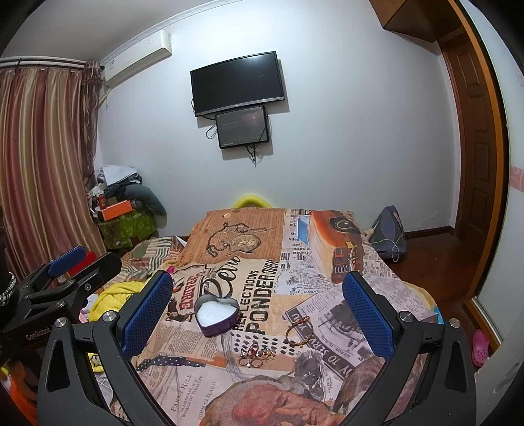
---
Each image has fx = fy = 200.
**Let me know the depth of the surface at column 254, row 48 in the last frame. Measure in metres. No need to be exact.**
Roughly 1.2 meters.

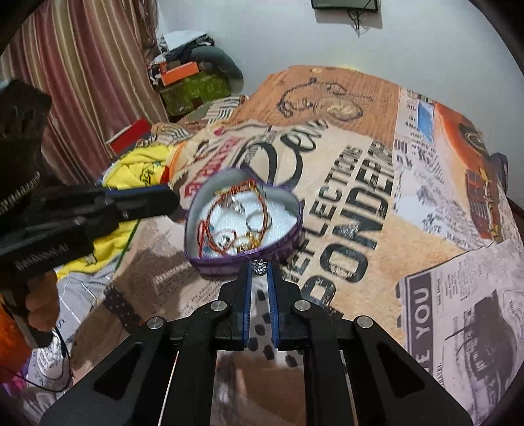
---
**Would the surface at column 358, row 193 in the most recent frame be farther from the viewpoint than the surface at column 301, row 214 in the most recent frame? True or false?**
True.

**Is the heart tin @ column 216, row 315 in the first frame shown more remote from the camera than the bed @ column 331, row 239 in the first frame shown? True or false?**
False.

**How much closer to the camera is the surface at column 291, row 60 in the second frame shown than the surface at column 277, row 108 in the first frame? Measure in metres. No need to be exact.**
0.3 meters.

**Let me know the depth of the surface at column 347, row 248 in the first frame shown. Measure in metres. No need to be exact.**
Roughly 0.7 meters.

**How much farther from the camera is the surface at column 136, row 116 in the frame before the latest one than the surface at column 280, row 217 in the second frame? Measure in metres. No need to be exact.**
1.4 meters.

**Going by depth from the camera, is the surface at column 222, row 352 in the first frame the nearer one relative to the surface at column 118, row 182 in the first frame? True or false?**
True.

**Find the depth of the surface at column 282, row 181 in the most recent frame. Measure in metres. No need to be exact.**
Roughly 0.2 meters.

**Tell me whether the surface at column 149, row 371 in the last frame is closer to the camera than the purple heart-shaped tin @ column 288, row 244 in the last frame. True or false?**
True.

